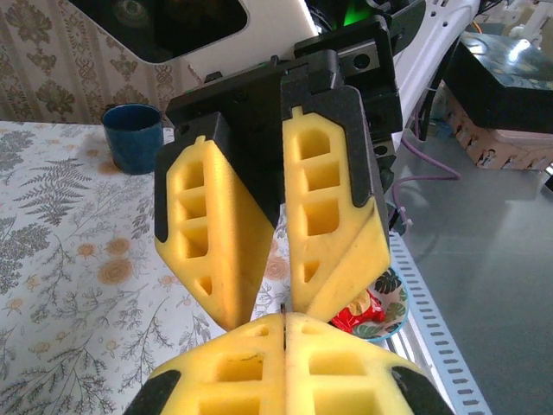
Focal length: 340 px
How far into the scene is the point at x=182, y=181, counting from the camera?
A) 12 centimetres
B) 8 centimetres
A
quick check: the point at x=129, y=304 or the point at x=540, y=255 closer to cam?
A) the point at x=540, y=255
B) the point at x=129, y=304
B
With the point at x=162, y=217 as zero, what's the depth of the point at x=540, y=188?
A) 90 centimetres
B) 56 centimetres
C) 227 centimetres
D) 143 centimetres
B
